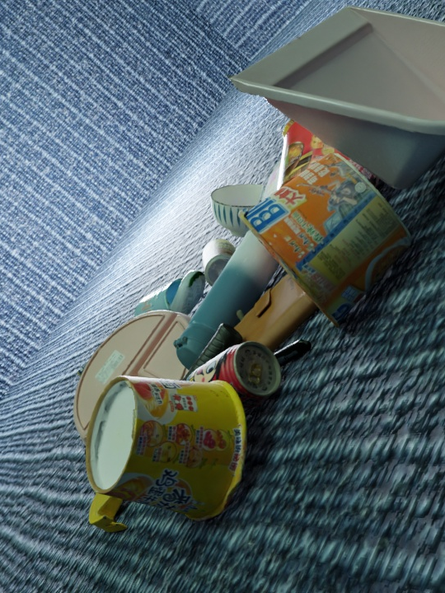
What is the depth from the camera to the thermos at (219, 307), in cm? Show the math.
Edges: (264, 247), (186, 366)
Real span across the view ≈ 19.0 cm
Span in the image = √((264 - 186)² + (366 - 247)²) = 142 px
Focal length ≈ 760 px
Distance = focal length × real span / span in the image = 760 × 19.0 / 142 = 101.7 cm
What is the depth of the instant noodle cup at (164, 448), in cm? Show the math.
Edges: (84, 447), (246, 447)
Real span across the view ≈ 15.3 cm
Span in the image = 246 - 84 = 162 px
Distance = focal length × real span / span in the image = 760 × 15.3 / 162 = 71.8 cm
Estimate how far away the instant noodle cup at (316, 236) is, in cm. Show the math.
Edges: (287, 181), (376, 282)
Real span across the view ≈ 13.2 cm
Span in the image = √((376 - 287)² + (282 - 181)²) = 135 px
Distance = focal length × real span / span in the image = 760 × 13.2 / 135 = 74.3 cm
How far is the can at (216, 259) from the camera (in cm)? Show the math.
Edges: (230, 241), (205, 281)
Real span across the view ≈ 7.6 cm
Span in the image = √((230 - 205)² + (281 - 241)²) = 47 px
Distance = focal length × real span / span in the image = 760 × 7.6 / 47 = 122.9 cm
